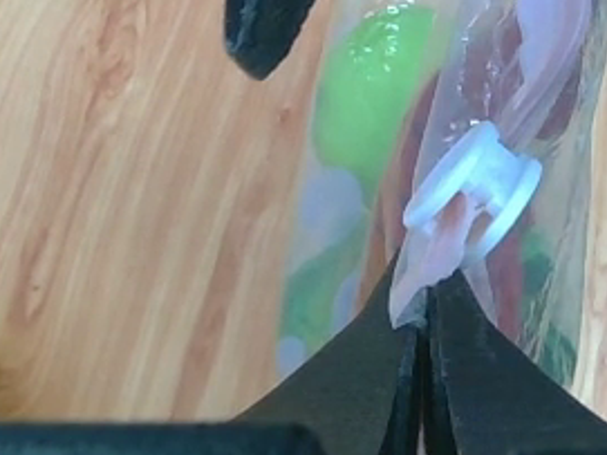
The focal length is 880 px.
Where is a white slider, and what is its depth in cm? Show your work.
Location: (475, 169)
Opposite edges: (436, 164), (511, 227)
Apparent size = sqrt((511 - 436)^2 + (227 - 164)^2) = 98 px
Real size ≈ 1.1 cm
Distance = focal length * real size / apparent size = 880 * 1.1 / 98 = 9.9 cm
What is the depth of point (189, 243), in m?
0.456
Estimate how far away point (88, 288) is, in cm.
44.6
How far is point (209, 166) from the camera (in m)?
0.471
